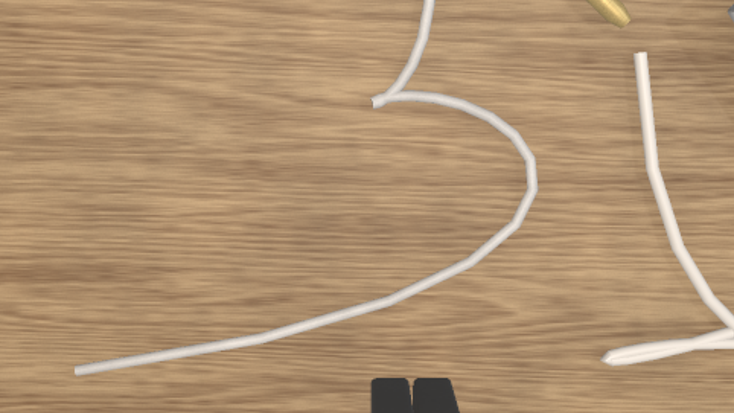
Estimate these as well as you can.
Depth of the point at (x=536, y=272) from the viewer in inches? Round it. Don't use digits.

seventeen inches

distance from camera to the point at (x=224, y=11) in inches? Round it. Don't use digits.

sixteen inches

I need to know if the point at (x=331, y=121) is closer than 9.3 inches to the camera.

no

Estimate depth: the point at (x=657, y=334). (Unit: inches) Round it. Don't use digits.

seventeen inches

